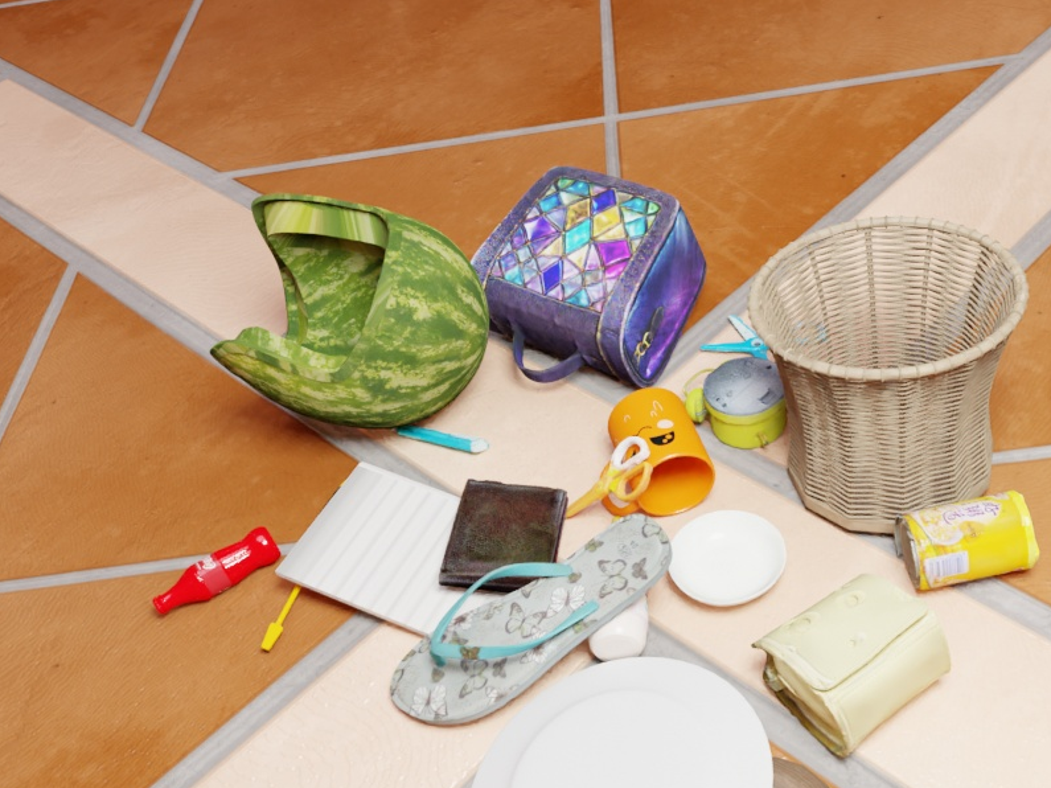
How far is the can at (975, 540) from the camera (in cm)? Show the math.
Endpoints: (898, 552), (1033, 524)
Physical size ≈ 11.5 cm
Size in the image = √((1033 − 898)² + (552 − 524)²) = 138 px
Focal length ≈ 1210 px
Distance from the camera = focal length × physical size ÷ size in the image = 1210 × 11.5 ÷ 138 = 100.8 cm
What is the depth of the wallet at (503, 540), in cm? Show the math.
Endpoints: (449, 536), (560, 535)
Physical size ≈ 10.1 cm
Size in the image = √((560 − 449)² + (536 − 535)²) = 111 px
Distance from the camera = focal length × physical size ÷ size in the image = 1210 × 10.1 ÷ 111 = 110.1 cm
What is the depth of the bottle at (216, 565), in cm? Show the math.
Endpoints: (154, 609), (275, 540)
Physical size ≈ 13.0 cm
Size in the image = √((275 − 154)² + (609 − 540)²) = 139 px
Distance from the camera = focal length × physical size ÷ size in the image = 1210 × 13.0 ÷ 139 = 113.2 cm
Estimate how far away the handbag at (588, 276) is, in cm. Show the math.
Endpoints: (471, 264), (705, 264)
Physical size ≈ 24.5 cm
Size in the image = 705 − 471 = 234 px
Distance from the camera = focal length × physical size ÷ size in the image = 1210 × 24.5 ÷ 234 = 126.7 cm
